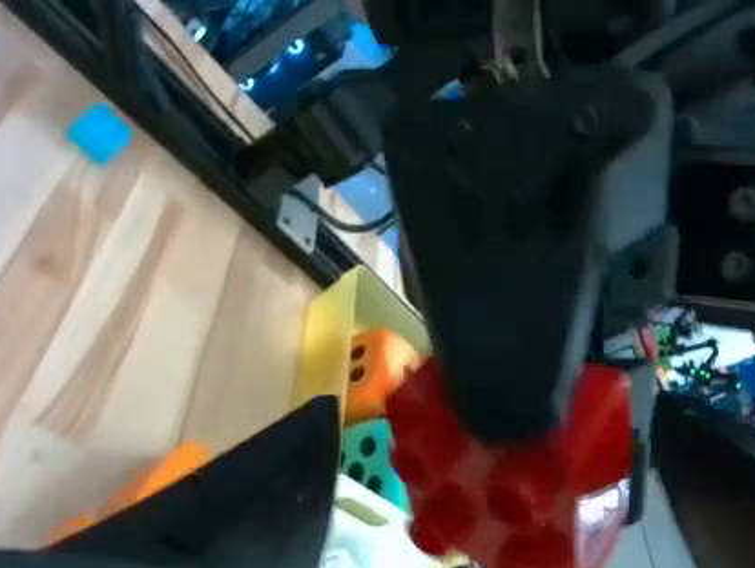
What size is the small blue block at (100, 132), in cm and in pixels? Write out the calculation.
True span ≈ 3.8 cm
Edges: (82, 151), (118, 115)
Span in pixels = √((118 - 82)² + (151 - 115)²) = 51 px
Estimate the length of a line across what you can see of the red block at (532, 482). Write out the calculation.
True span ≈ 3.5 cm
Edges: (402, 477), (626, 487)
Span in pixels = √((626 - 402)² + (487 - 477)²) = 224 px
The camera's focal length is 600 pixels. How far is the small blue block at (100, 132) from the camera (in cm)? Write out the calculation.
Depth = focal length · true span / span in pixels = 600 · 3.8 / 51 = 44.7 cm
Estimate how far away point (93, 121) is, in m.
0.43
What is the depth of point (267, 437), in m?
0.09
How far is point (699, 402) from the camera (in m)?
0.10
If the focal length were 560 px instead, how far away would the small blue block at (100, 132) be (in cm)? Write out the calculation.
Depth = focal length · true span / span in pixels = 560 · 3.8 / 51 = 41.7 cm
